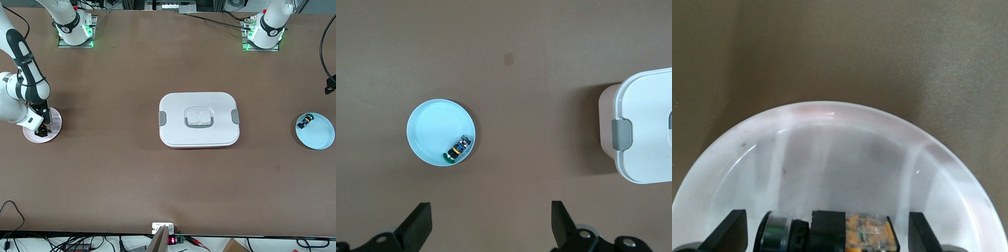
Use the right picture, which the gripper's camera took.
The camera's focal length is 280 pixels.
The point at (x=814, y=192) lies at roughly 0.16 meters from the camera.
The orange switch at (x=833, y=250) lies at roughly 0.13 meters from the camera.
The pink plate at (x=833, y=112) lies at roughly 0.15 meters from the camera.
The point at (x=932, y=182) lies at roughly 0.15 meters from the camera.
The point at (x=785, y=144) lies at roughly 0.16 meters from the camera.
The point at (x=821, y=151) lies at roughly 0.16 meters from the camera.
